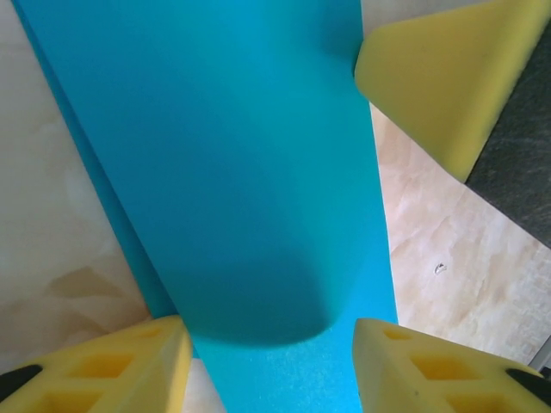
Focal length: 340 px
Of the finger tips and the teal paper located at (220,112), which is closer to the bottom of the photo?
the finger tips

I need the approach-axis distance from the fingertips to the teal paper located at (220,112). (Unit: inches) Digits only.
0.8

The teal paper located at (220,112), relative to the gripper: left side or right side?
left

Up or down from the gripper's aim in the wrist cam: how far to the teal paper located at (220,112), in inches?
up by 2.2

